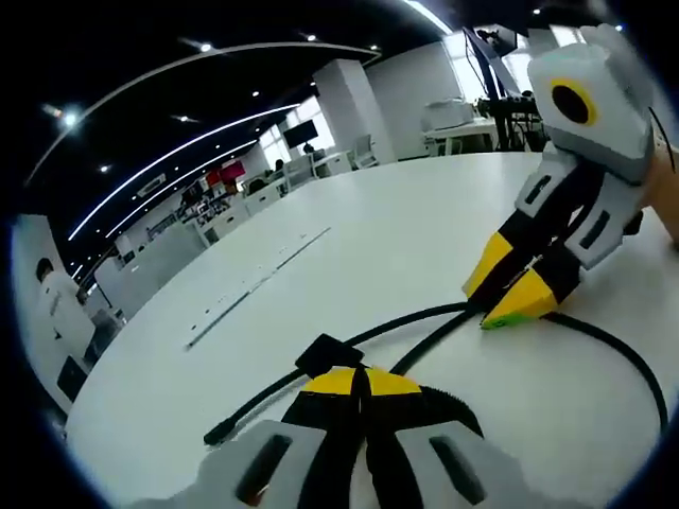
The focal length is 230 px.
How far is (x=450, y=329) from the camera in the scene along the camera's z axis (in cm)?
13.2

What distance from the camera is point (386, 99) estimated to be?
420.7 centimetres

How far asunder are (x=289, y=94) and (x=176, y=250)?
5.664 metres

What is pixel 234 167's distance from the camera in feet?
14.079

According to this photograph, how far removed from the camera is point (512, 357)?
9.7 cm

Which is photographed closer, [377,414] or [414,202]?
[377,414]

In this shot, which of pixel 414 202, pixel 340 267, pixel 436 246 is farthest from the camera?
pixel 414 202

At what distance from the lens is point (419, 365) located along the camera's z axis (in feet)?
0.398

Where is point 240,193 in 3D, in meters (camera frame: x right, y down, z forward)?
(-1.993, -1.185, 3.361)

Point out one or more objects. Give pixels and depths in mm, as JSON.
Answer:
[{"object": "desk", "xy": [350, 255], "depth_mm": 266}]

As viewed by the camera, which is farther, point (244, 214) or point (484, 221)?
point (244, 214)

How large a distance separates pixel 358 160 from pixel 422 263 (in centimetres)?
347.4

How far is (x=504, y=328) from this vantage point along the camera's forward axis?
0.115 metres

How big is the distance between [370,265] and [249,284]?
184 mm

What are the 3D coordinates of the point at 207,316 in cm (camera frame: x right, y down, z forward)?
(-21.6, 7.8, 26.7)

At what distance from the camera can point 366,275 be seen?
0.220 m

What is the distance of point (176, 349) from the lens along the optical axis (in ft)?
0.733

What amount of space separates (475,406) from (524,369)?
0.035 m
